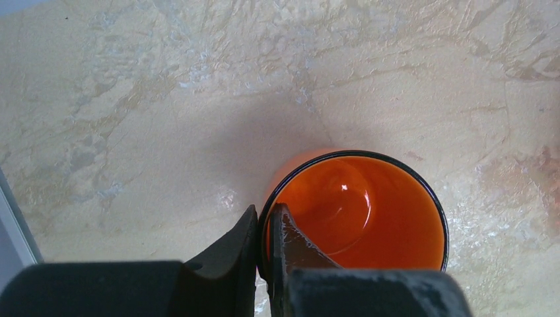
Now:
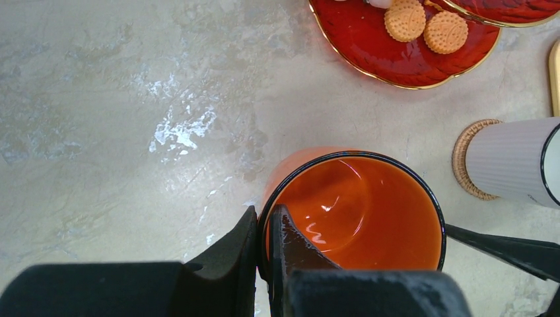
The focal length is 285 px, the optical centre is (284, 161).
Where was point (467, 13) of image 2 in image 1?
out of view
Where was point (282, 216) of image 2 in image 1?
on the gripper
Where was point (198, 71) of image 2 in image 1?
hidden
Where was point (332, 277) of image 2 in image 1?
on the gripper
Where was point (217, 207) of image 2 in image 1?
out of view
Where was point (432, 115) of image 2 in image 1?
out of view
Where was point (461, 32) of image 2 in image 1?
out of view
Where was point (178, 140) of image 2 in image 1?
out of view
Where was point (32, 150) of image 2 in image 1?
out of view
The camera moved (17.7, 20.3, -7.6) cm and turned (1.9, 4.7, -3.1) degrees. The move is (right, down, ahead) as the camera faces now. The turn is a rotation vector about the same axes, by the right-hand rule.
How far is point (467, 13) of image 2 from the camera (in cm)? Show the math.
In image 1: out of view, so can't triangulate
Depth by eye ≈ 18.8 cm
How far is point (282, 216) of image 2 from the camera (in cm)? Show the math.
In image 1: it moves with the camera, so can't triangulate
Depth by eye ≈ 11.9 cm
